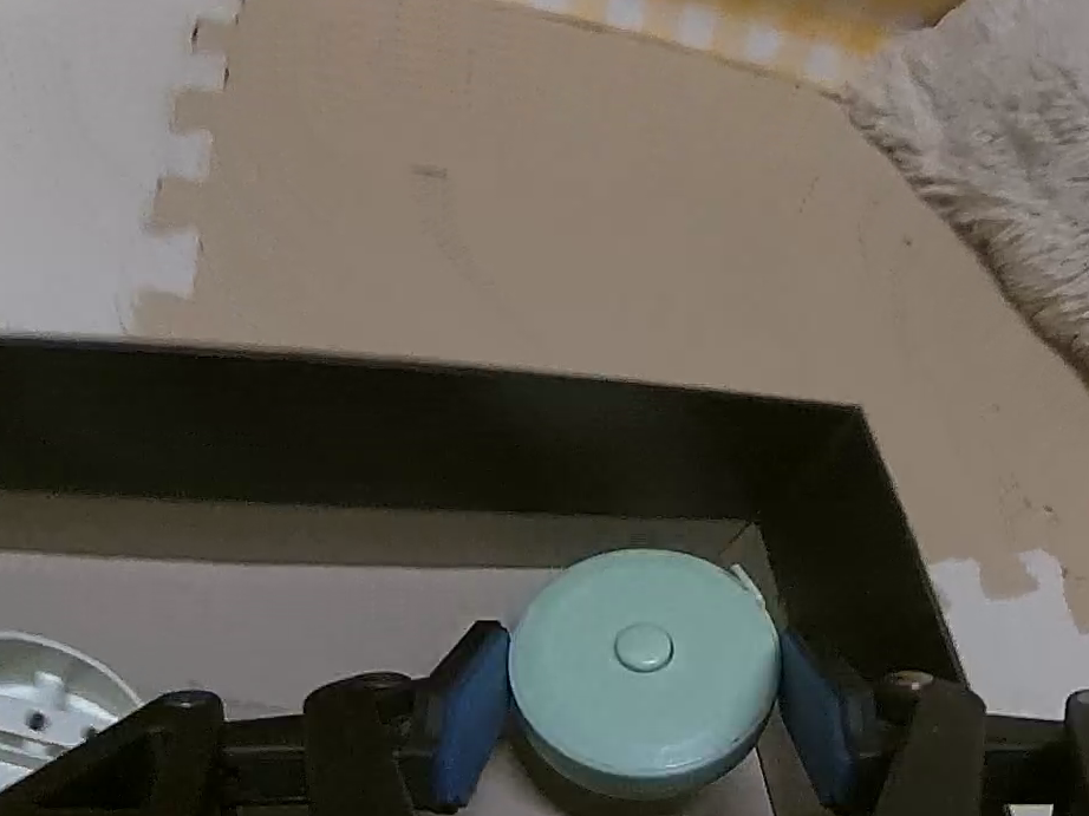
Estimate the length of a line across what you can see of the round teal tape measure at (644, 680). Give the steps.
Actual size ≈ 4.6 cm
Edges: (644, 548), (644, 804)
Apparent size = 804 - 548 = 256 px
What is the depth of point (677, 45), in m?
0.399
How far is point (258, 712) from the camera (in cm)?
15.4
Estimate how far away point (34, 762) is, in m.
0.118
